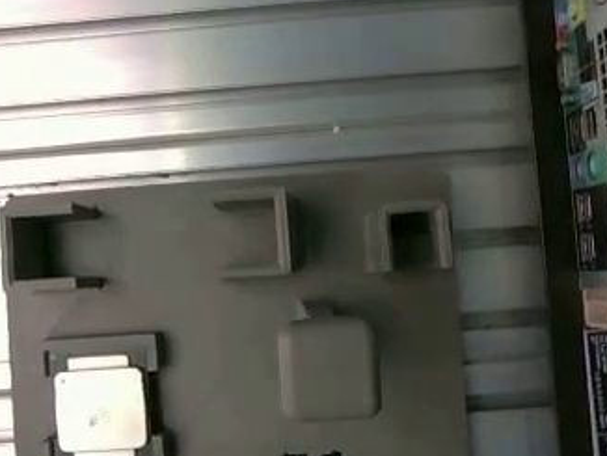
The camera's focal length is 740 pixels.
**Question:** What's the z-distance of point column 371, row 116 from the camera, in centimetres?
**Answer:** 36.5 centimetres.

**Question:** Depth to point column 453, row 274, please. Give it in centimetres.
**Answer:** 35.5 centimetres.

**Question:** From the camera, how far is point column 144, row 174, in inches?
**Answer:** 14.3 inches.

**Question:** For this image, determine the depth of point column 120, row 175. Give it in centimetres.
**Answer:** 36.3 centimetres.

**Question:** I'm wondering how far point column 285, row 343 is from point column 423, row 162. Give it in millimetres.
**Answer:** 173 millimetres.

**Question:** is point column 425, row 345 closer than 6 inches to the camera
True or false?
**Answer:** False.

